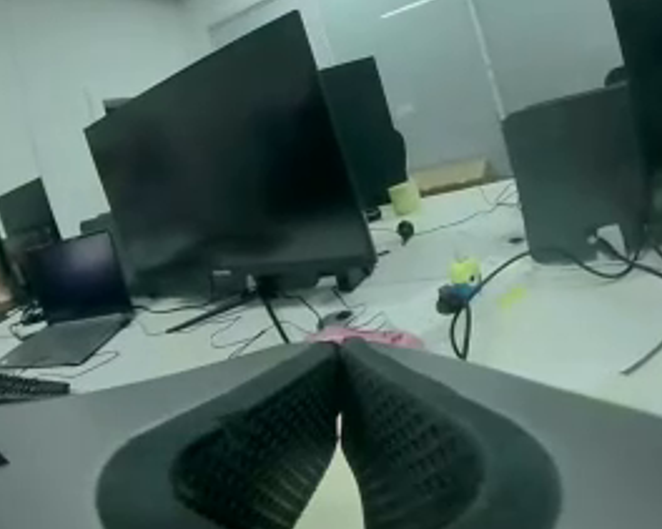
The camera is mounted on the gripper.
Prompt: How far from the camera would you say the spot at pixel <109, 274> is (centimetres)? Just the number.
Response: 93.8

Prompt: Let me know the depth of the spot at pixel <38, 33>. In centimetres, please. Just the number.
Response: 210.1

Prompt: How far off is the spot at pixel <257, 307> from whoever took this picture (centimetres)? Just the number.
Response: 79.1

